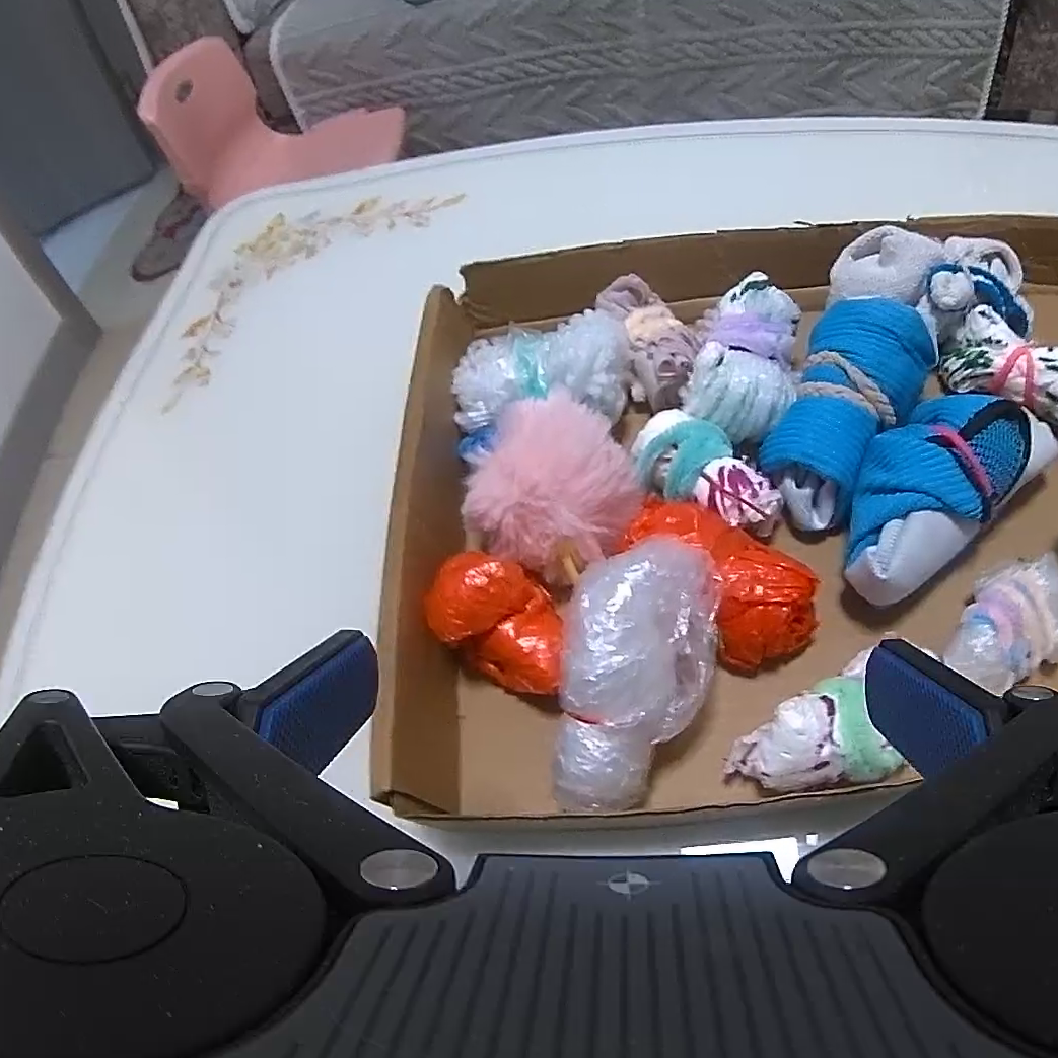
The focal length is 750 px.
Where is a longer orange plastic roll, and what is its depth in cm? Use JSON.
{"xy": [767, 591], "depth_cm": 23.4}
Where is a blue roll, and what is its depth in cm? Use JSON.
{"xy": [868, 363], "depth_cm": 26.8}
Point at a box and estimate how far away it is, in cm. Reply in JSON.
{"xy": [456, 748], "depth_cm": 24.7}
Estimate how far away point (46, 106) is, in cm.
134.8
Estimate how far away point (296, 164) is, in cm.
99.1
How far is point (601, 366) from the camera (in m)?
0.285
